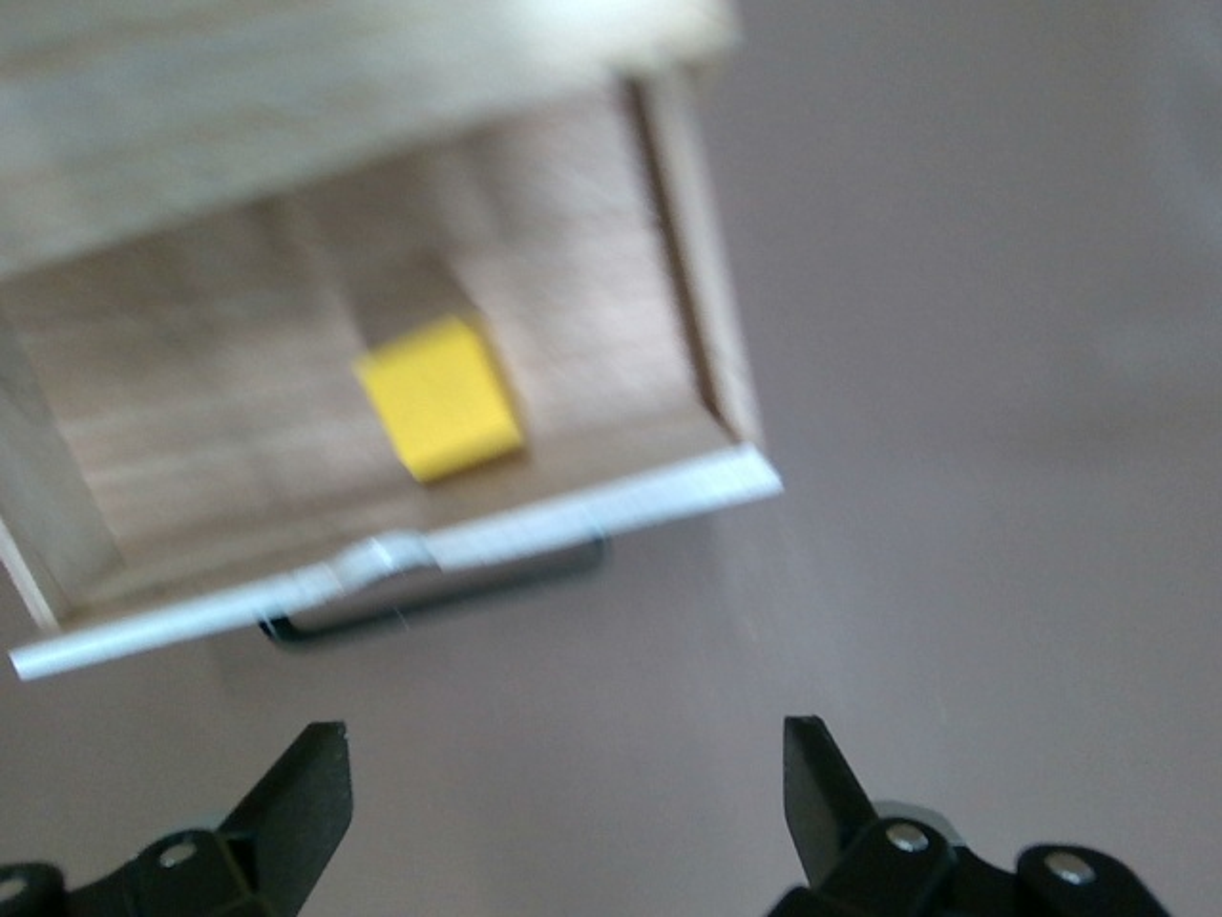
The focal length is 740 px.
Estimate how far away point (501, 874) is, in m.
0.538
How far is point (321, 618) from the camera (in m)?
0.377
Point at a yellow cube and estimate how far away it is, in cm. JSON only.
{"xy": [434, 386], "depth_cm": 32.0}
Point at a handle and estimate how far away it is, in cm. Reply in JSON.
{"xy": [569, 562], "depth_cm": 46.5}
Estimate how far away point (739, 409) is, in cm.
31.7
